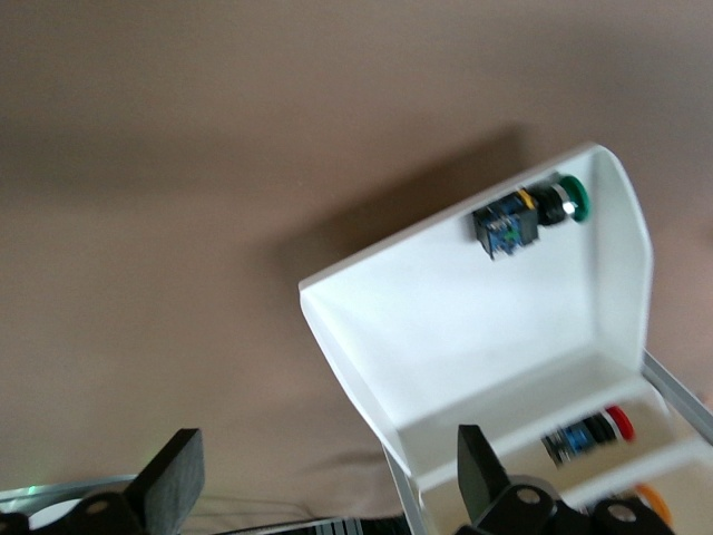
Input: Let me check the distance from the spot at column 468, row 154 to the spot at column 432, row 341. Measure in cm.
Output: approximately 17.5 centimetres
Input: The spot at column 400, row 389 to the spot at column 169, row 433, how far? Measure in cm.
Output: approximately 29.1 centimetres
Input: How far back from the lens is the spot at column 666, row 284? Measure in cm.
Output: approximately 59.5 centimetres
